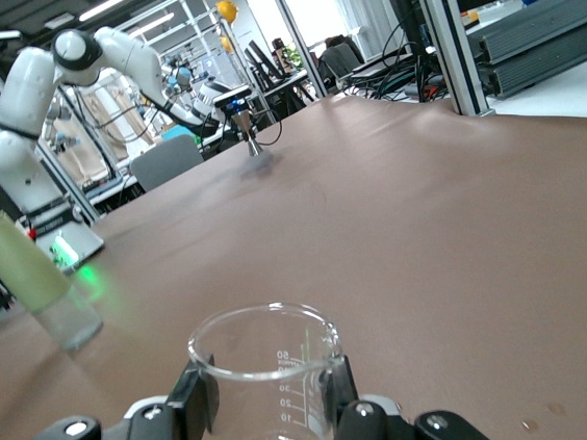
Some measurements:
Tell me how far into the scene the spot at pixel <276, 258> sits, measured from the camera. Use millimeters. ~586 millimeters
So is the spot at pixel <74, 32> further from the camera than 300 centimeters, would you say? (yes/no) No
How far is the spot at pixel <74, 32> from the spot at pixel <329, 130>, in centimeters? ~73.1 centimeters
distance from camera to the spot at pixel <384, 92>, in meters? ~1.282 meters
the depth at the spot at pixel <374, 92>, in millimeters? ~1369 millimeters
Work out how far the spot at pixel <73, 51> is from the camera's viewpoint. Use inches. ~41.7 inches
